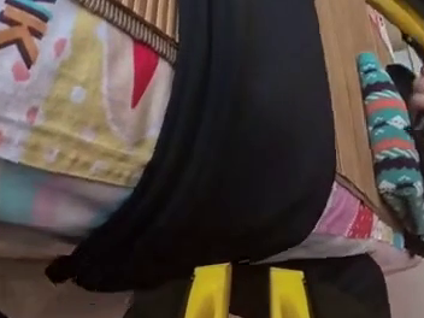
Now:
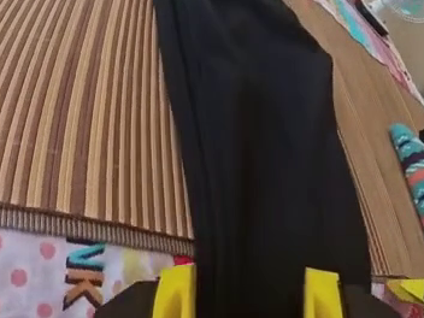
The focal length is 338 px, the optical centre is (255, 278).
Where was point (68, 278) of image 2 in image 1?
[2, 16]
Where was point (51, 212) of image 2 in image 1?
out of view
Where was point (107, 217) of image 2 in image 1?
out of view
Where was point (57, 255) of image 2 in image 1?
out of view
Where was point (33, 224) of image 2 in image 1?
out of view
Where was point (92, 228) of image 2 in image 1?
out of view
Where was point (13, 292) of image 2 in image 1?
out of view
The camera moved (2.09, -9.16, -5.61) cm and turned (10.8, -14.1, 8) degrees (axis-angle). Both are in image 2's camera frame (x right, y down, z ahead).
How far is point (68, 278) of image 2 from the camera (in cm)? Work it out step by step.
Match in image 1: (2, 16)
Lens distortion: too large to triangulate
Estimated depth ≈ 21.9 cm
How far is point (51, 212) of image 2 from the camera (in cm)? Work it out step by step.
Match in image 1: out of view, so can't triangulate
Estimated depth ≈ 20.9 cm
